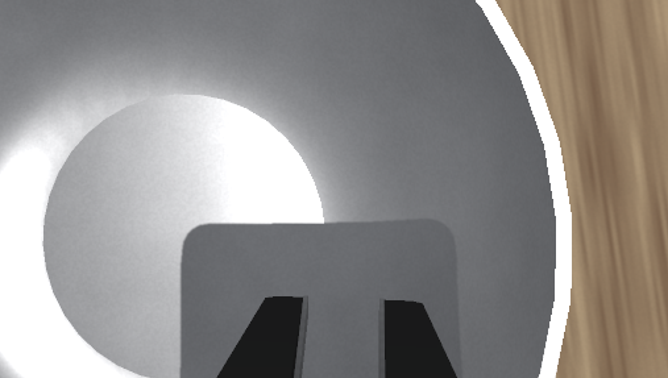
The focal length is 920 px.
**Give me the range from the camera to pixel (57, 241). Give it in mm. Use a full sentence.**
In camera coordinates, pixel (57, 241) has a depth of 238 mm.

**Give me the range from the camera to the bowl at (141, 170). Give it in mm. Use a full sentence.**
In camera coordinates, the bowl at (141, 170) has a depth of 236 mm.

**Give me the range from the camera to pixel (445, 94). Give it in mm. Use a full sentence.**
In camera coordinates, pixel (445, 94) has a depth of 209 mm.

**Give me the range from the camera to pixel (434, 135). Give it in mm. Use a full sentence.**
In camera coordinates, pixel (434, 135) has a depth of 216 mm.

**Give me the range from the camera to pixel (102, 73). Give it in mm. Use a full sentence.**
In camera coordinates, pixel (102, 73) has a depth of 236 mm.

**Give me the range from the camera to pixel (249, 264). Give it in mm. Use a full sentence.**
In camera coordinates, pixel (249, 264) has a depth of 234 mm.

